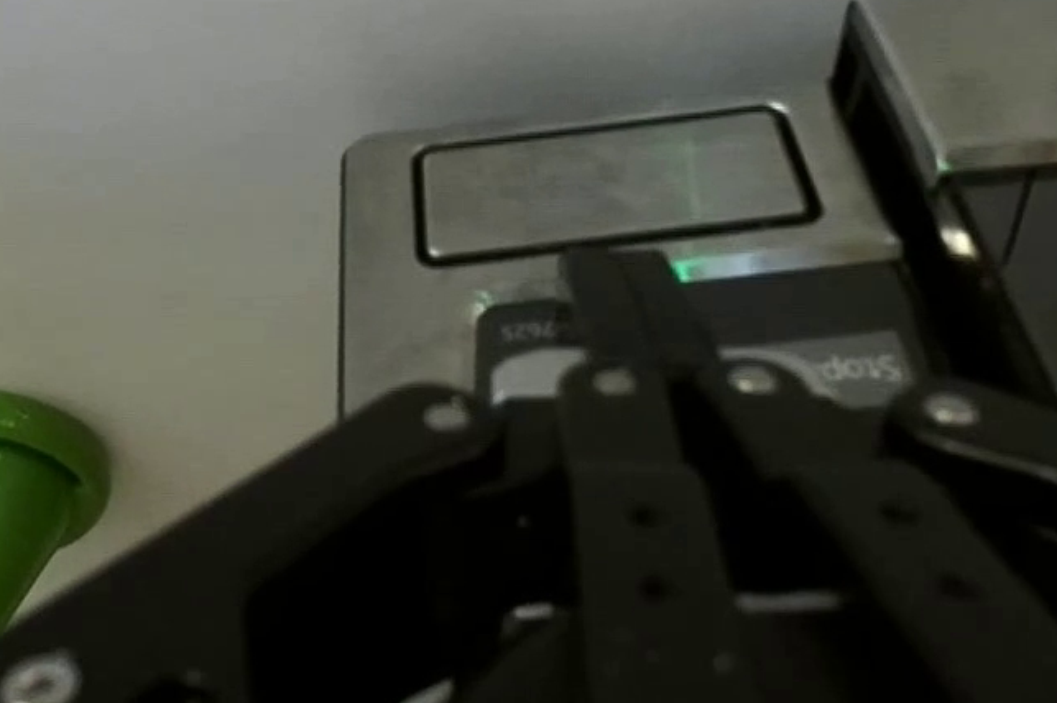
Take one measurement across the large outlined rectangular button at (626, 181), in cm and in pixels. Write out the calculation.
Real size ≈ 6.3 cm
Endpoints: (414, 207), (802, 161)
Size in pixels = √((802 − 414)² + (207 − 161)²) = 391 px
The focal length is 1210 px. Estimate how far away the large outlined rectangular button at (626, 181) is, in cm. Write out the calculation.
Distance from the camera = focal length × real size ÷ size in pixels = 1210 × 6.3 ÷ 391 = 19.5 cm
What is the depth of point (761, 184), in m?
0.192
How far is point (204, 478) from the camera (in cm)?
34.7
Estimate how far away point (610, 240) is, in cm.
18.9
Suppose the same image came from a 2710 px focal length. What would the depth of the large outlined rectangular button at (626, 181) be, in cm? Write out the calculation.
Distance from the camera = focal length × real size ÷ size in pixels = 2710 × 6.3 ÷ 391 = 43.7 cm
